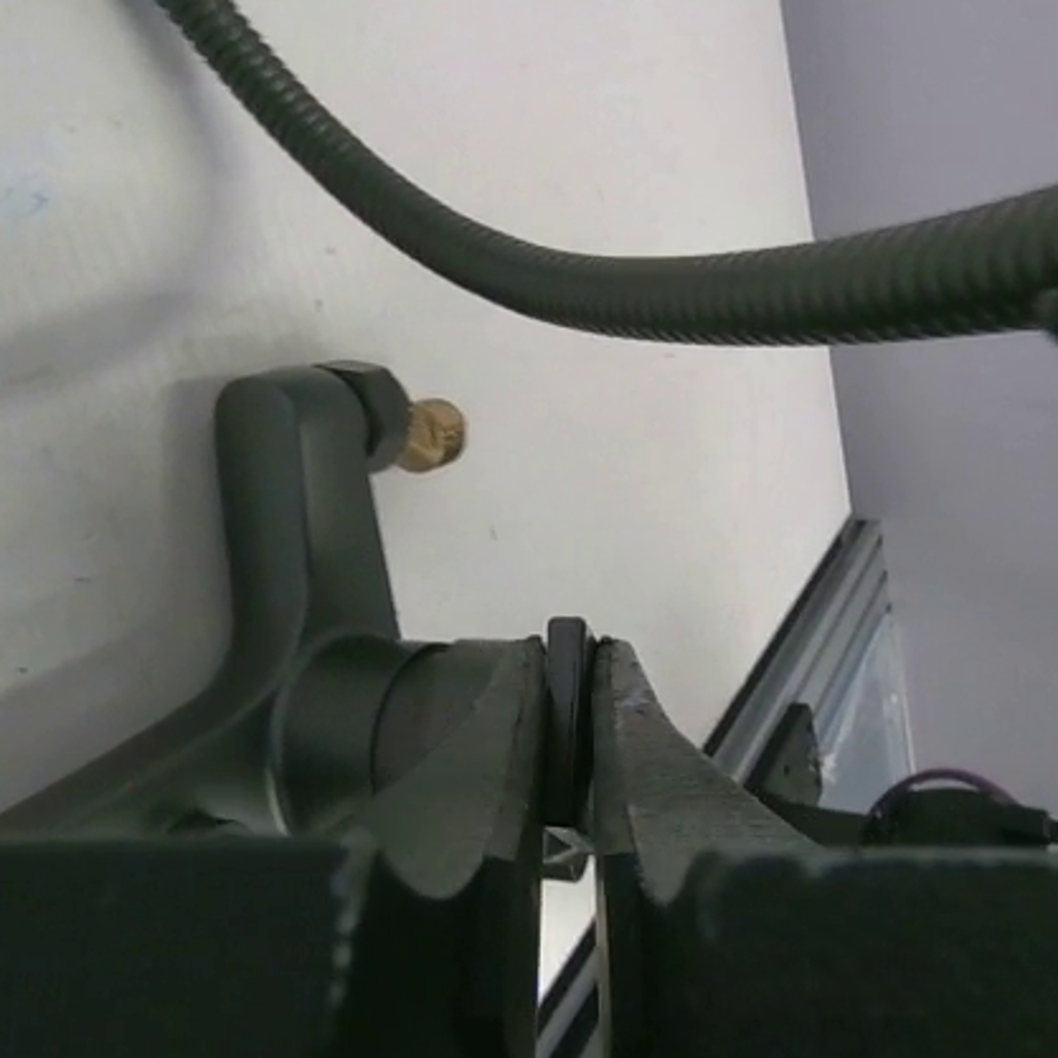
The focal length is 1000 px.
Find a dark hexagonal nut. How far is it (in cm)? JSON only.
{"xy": [374, 384], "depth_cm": 25.2}
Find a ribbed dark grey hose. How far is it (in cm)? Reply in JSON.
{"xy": [960, 275], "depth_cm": 9.3}
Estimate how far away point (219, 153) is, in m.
0.241
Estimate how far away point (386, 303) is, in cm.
29.1
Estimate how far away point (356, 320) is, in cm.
28.1
